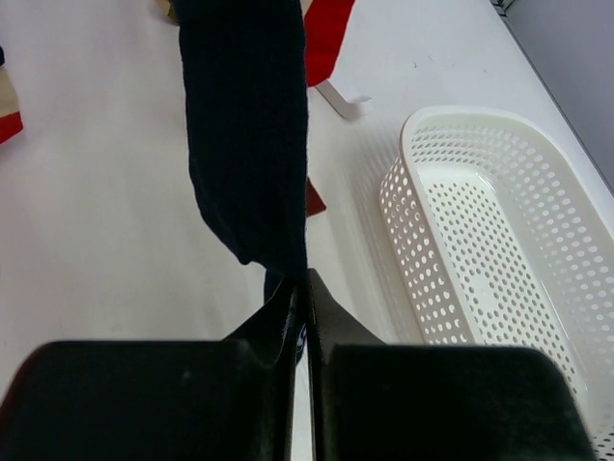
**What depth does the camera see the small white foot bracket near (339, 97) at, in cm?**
43.1

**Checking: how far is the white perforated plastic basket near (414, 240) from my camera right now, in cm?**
32.6

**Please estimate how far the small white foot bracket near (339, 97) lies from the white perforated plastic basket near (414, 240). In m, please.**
0.199

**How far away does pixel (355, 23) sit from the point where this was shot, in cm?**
53.3

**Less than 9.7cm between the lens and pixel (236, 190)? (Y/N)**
N.

